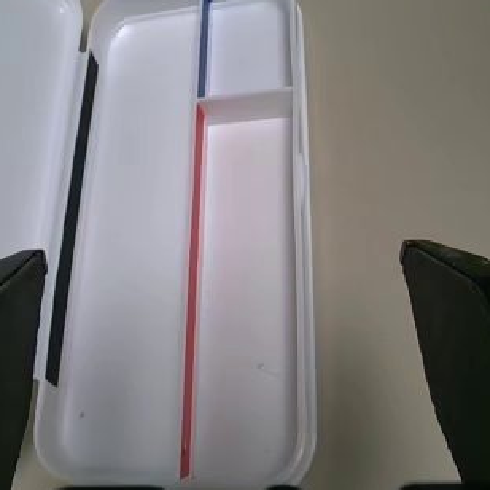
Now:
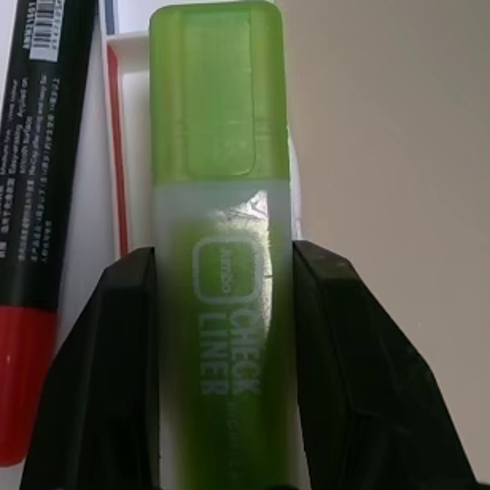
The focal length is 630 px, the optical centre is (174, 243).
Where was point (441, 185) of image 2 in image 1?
[412, 197]
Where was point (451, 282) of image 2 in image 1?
hidden
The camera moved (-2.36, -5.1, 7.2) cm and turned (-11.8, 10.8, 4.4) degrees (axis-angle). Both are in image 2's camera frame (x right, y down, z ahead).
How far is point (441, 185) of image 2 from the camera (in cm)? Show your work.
Match in image 1: (412, 197)
Lens distortion: small
With the camera's turn undone = (412, 197) rotated by (11.8, -10.8, -4.4) degrees = (281, 55)
Disparity in x = 281 − 441 = -160 px
Pixels from centre = 281 − 174 = 107 px
Depth = (focal length × move right − pixels from centre × move ahead) ÷ disparity = (630 × (-2.36) − 107 × 7.2) ÷ (-160) = (-1486.8 − 770.4) ÷ (-160) = -2257.2 ÷ (-160) = 14.1 cm
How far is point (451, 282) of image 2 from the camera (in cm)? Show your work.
Match in image 1: hidden, so can't triangulate
Estimated depth ≈ 13.7 cm
